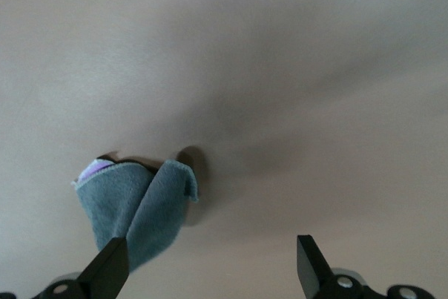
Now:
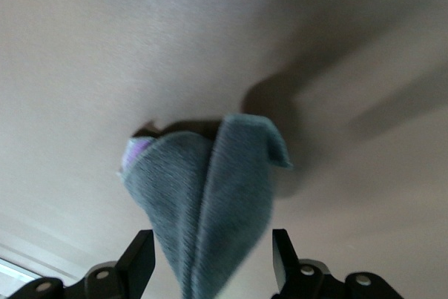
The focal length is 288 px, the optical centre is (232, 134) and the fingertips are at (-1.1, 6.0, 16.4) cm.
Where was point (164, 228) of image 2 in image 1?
[103, 224]
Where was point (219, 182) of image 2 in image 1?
[152, 197]
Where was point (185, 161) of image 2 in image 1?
[132, 181]
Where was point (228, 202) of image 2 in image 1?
[154, 211]
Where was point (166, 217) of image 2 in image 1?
[107, 217]
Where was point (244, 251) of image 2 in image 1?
[154, 250]
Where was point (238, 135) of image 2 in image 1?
[170, 172]
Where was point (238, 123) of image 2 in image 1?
[172, 165]
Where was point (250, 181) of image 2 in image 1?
[170, 201]
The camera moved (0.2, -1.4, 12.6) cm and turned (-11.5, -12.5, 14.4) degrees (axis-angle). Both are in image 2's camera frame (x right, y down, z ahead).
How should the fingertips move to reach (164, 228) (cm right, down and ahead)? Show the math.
Same point in image 1: (103, 224)
Lens distortion: small
Corrected for the turn = (103, 224) rotated by (11.5, 12.5, -14.4) degrees = (193, 179)
Parallax in y = 179 - 228 = -49 px
Pixels from centre = 179 - 134 = 45 px
Depth = (focal length * move down - pixels from centre * move ahead) / parallax = (288 * (-1.4) - 45 * 12.6) / (-49) = (-403.2 - 567) / (-49) = -970.2 / (-49) = 19.8 cm
Right of the camera = (x - centre x) * depth / focal length = (164 - 232) * 19.8 / 288 = -4.7 cm
Down from the camera = (y - centre y) * depth / focal length = (228 - 134) * 19.8 / 288 = 6.5 cm
From the fingertips = (right, down, depth) - fingertips = (-4.7, 6.5, 19.8) - (-1.1, 6.0, 16.4) = (-3.6, 0.5, 3.4) cm
Between the fingers? no
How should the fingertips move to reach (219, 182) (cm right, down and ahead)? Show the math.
Same point in image 1: (152, 197)
Lens distortion: small
Corrected for the turn = (152, 197) rotated by (11.5, 12.5, -14.4) degrees = (228, 147)
Parallax in y = 147 - 182 = -35 px
Pixels from centre = 147 - 134 = 13 px
Depth = (focal length * move down - pixels from centre * move ahead) / parallax = (288 * (-1.4) - 13 * 12.6) / (-35) = (-403.2 - 163.8) / (-35) = -567 / (-35) = 16.2 cm
Right of the camera = (x - centre x) * depth / focal length = (219 - 232) * 16.2 / 288 = -0.7 cm
Down from the camera = (y - centre y) * depth / focal length = (182 - 134) * 16.2 / 288 = 2.7 cm
From the fingertips = (right, down, depth) - fingertips = (-0.7, 2.7, 16.2) - (-1.1, 6.0, 16.4) = (0.4, -3.3, -0.2) cm
Between the fingers? no
